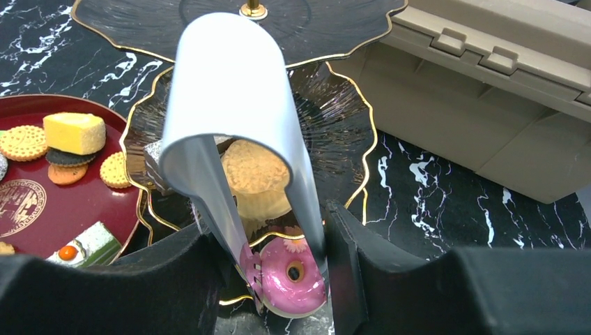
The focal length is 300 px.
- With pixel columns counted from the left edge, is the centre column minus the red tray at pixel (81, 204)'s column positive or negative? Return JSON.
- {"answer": "positive"}
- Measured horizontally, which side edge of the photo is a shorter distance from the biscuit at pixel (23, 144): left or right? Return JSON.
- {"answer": "left"}
